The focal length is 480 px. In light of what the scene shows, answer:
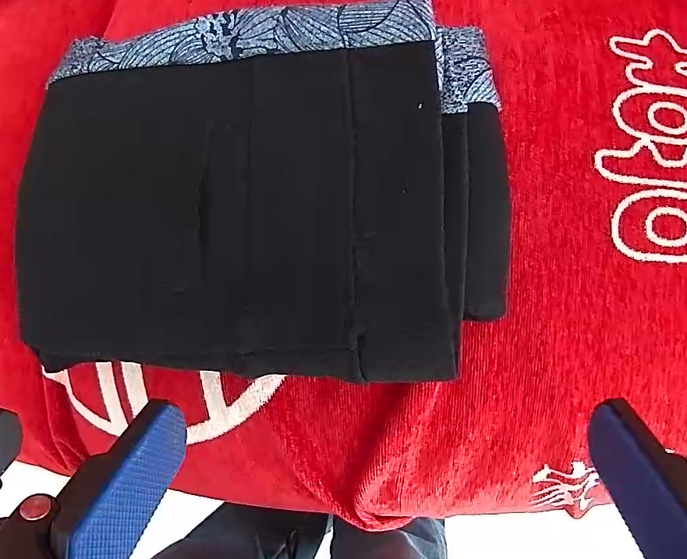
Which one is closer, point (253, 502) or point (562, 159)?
point (562, 159)

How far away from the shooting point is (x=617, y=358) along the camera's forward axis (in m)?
0.247

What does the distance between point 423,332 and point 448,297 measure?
19 millimetres

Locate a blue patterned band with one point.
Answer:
[256,35]

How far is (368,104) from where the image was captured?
216 millimetres

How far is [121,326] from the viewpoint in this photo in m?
0.234

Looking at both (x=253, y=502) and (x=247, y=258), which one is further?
(x=253, y=502)

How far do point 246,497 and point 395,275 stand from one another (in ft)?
0.740

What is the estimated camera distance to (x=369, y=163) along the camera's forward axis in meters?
0.215

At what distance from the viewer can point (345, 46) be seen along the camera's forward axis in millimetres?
216

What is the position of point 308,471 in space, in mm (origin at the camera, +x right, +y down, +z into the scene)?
(-24, 122, 290)

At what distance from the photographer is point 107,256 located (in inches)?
9.30

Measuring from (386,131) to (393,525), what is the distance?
0.882ft

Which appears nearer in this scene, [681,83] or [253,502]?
[681,83]

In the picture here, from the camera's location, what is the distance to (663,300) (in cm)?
24.1

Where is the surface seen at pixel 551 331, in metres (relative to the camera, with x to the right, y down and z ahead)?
(0.118, 0.030, 0.254)

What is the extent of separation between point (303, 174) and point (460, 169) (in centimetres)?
7.3

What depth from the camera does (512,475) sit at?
0.896ft
